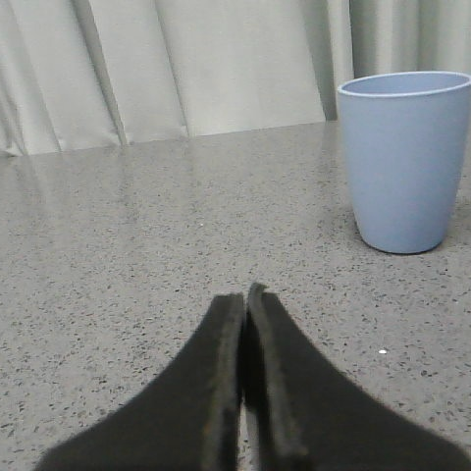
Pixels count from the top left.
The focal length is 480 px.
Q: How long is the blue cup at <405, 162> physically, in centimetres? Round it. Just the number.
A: 12
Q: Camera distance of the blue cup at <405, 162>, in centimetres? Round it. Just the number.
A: 28
